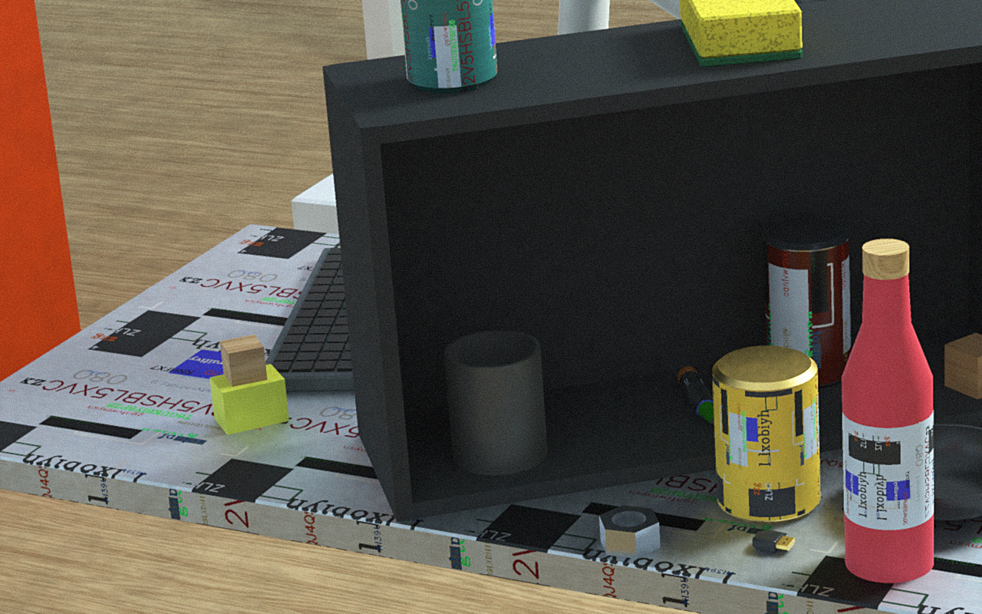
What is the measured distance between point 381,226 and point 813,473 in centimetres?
35.4

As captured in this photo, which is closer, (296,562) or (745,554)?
(745,554)

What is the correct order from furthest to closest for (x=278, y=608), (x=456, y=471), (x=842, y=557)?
(x=278, y=608), (x=456, y=471), (x=842, y=557)

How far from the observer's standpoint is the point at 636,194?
1.961 metres

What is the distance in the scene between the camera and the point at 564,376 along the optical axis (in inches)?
78.83

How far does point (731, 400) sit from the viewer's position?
1760 millimetres

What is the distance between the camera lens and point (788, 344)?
1.956 metres

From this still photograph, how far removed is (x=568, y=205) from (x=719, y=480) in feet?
0.896

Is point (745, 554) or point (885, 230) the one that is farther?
point (885, 230)

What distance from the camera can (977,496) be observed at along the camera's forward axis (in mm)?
1733

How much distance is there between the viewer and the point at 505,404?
1844 mm

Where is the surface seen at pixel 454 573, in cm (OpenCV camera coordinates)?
(-4.4, 32.5, 306.4)

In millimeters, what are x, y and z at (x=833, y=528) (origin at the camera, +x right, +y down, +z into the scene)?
(242, 156, 1775)

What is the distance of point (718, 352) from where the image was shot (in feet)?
6.645

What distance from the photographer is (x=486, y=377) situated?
1.835 metres

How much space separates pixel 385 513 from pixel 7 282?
1764 millimetres

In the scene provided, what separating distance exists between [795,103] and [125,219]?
100.58 inches
